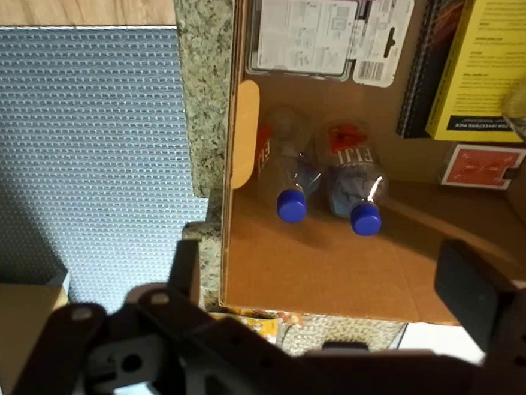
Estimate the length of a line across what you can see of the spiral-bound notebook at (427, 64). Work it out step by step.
Actual span ≈ 3.6 cm
Opposite edges: (414, 61), (443, 69)
Span in the image = sqrt((443 - 414)^2 + (69 - 61)^2) = 30 px
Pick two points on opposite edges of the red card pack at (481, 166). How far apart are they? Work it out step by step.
Actual span ≈ 9.0 cm
Opposite edges: (448, 164), (516, 169)
Span in the image = sqrt((516 - 448)^2 + (169 - 164)^2) = 68 px
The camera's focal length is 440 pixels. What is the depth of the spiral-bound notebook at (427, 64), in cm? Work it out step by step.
Distance = focal length * actual span / span in the image = 440 * 3.6 / 30 = 52.8 cm
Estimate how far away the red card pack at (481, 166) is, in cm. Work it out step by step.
Distance = focal length * actual span / span in the image = 440 * 9.0 / 68 = 58.2 cm
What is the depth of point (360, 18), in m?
0.477
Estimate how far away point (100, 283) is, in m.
2.100
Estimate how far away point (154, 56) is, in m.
1.398
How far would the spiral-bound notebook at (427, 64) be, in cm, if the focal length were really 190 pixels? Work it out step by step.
Distance = focal length * actual span / span in the image = 190 * 3.6 / 30 = 22.8 cm
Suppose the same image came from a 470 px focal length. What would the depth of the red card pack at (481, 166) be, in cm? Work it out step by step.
Distance = focal length * actual span / span in the image = 470 * 9.0 / 68 = 62.2 cm
